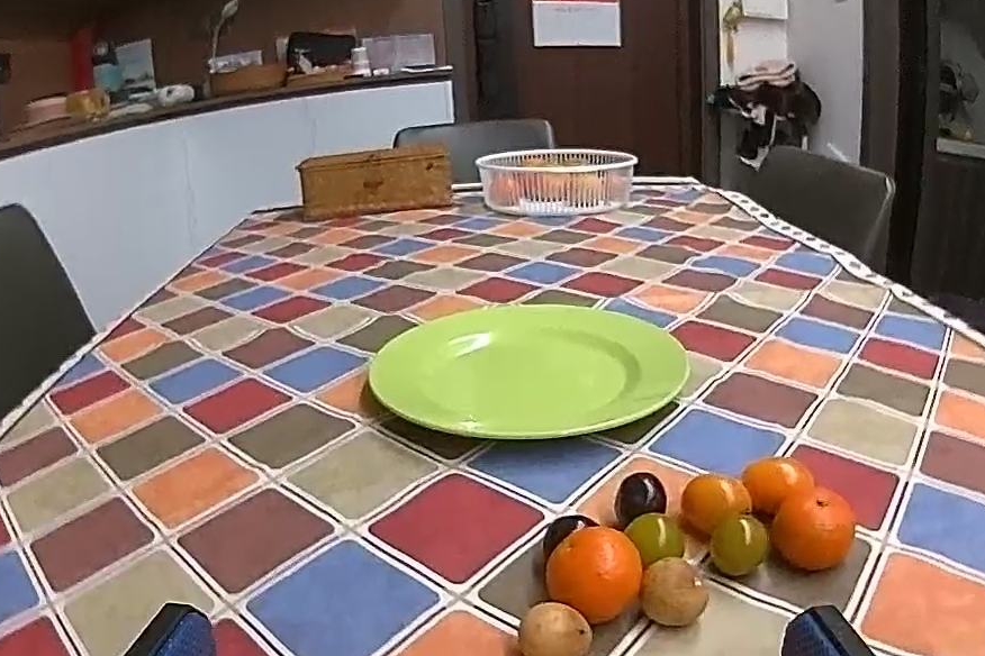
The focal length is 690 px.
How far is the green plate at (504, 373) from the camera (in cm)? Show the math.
Real size ≈ 22.0 cm
Opposite edges: (369, 371), (688, 371)
Size in the image = 688 - 369 = 319 px
Depth = focal length · real size / size in the image = 690 · 22.0 / 319 = 47.6 cm
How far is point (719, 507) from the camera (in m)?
0.317
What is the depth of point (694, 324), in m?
0.589
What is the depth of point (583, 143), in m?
2.555
